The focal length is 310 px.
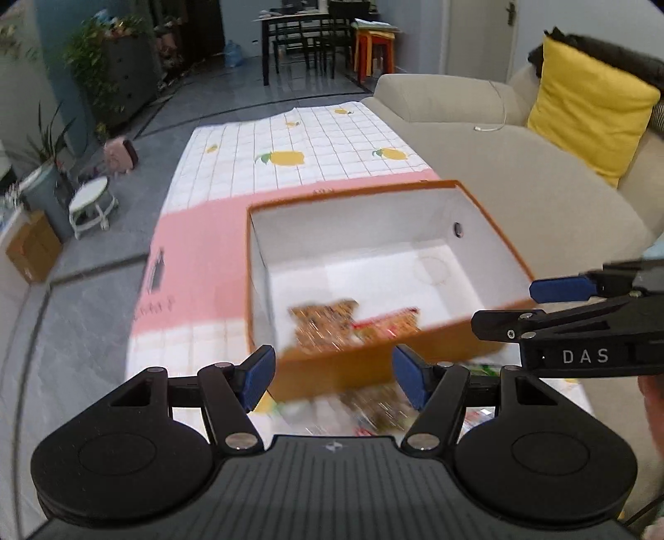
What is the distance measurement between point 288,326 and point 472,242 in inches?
10.71

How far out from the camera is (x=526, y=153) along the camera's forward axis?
69.8cm

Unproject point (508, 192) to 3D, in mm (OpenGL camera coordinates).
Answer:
(379, 186, -580)

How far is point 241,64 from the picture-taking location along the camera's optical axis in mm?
3553

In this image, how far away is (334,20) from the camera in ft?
7.43

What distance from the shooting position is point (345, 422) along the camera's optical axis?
30.6 cm

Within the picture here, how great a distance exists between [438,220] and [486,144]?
0.47 metres

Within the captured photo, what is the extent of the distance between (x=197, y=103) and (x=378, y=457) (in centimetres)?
324.6

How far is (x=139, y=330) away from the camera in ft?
1.26

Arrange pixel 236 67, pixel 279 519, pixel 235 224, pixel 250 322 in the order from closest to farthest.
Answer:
pixel 279 519, pixel 250 322, pixel 235 224, pixel 236 67

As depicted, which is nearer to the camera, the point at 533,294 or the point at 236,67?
the point at 533,294

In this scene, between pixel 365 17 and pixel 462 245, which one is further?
pixel 365 17

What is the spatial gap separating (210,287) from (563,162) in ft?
3.15

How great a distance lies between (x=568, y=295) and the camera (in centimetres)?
17.0

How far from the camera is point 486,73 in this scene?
2.04m

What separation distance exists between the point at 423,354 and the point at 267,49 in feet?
10.79

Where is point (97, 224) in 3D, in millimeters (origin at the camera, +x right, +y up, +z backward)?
(-1208, 277, -1231)

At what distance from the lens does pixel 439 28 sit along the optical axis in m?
1.72

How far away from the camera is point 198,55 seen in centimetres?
397.1

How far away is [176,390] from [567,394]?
1.409ft

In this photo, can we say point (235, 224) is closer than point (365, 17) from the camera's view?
Yes

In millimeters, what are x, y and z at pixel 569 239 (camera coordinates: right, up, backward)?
(470, 77, -486)

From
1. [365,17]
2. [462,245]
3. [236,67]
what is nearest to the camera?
[462,245]
